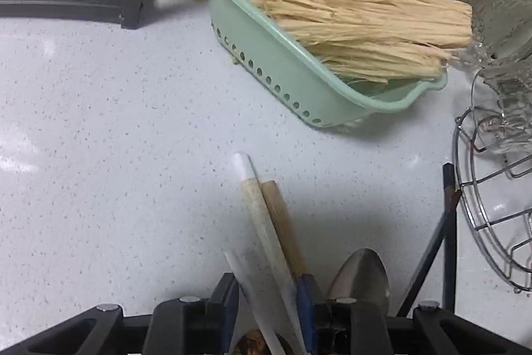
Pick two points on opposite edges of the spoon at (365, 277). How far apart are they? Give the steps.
Physical size ≈ 2.5 cm
Edge pixels: (338, 270), (389, 285)
Apparent size = √((389 − 338)² + (285 − 270)²) = 53 px
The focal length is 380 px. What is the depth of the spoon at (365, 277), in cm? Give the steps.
Distance from the camera = focal length × physical size / apparent size = 380 × 2.5 / 53 = 17.9 cm
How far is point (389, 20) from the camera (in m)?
0.17
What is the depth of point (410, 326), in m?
0.09
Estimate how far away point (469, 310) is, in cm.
22.2
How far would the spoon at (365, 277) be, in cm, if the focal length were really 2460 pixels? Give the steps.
Distance from the camera = focal length × physical size / apparent size = 2460 × 2.5 / 53 = 116.0 cm
